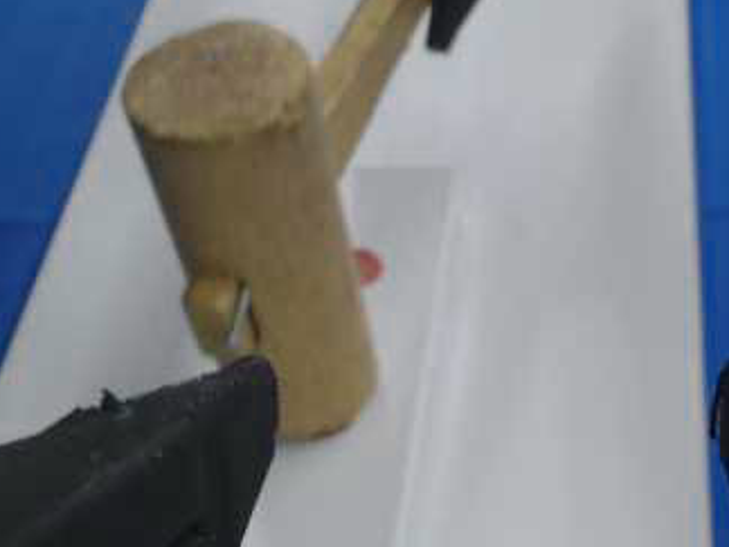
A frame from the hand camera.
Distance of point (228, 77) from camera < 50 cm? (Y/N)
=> Y
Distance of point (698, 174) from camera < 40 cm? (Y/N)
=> N
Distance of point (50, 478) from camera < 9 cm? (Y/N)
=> N
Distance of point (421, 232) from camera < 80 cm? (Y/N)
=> Y
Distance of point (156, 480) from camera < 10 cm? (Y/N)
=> N
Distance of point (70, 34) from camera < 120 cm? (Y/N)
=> Y
